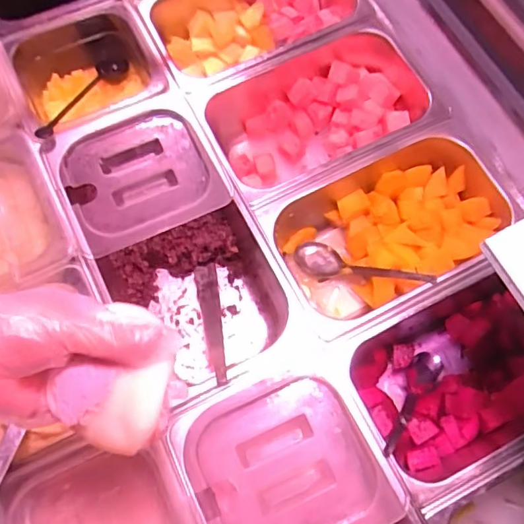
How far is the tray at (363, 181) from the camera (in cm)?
61.0
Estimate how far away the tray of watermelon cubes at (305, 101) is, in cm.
65.2
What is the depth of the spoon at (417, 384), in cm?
53.4
